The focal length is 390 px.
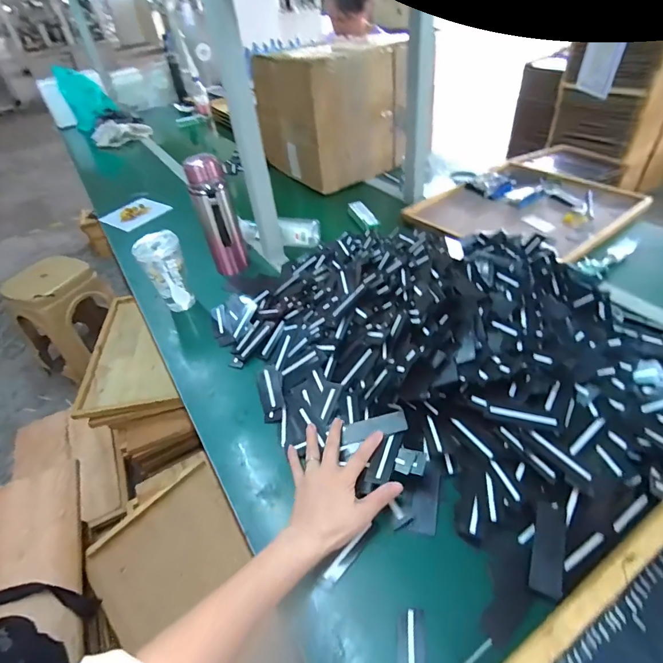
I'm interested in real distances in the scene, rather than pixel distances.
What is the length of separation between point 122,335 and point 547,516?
4.088 ft

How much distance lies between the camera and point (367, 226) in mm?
984

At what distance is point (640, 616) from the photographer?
1.063 feet

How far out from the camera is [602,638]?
0.315 metres

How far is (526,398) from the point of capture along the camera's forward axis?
0.536 metres

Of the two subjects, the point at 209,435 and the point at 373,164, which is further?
the point at 373,164

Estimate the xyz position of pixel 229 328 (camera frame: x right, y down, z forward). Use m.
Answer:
(-0.197, -0.006, 0.765)

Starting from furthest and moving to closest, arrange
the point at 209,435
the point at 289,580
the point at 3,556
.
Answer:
the point at 3,556, the point at 209,435, the point at 289,580

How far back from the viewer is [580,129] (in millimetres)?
2245

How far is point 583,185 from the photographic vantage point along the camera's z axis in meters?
1.103

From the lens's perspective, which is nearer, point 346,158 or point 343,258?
point 343,258

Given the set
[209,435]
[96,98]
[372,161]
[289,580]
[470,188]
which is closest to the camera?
[289,580]

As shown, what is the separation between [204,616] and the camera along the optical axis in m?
0.378

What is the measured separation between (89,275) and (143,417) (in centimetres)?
80.8

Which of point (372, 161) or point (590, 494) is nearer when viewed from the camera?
point (590, 494)

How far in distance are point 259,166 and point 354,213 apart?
1.008 feet

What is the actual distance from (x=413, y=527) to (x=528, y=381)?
25.1 centimetres

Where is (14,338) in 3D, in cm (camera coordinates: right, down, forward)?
(-155.2, 3.5, 192.6)

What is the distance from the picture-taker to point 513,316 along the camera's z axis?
1.953ft

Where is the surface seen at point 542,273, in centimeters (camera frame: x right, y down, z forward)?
(35.1, -9.7, 65.5)

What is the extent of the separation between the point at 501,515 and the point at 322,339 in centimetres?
36.0

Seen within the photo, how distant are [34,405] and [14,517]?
1.128m

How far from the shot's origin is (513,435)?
505 millimetres
